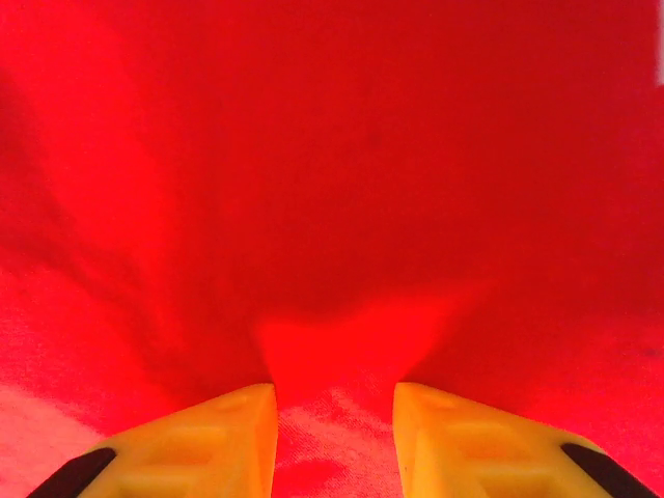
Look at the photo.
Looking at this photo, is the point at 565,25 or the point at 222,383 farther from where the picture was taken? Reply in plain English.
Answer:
That would be the point at 222,383.
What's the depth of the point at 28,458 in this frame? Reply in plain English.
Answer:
12.7 cm, roughly.
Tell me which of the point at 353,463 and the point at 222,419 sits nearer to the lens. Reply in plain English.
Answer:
The point at 222,419, it seems.
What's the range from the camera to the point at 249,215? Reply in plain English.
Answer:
Close to 7.5 cm.
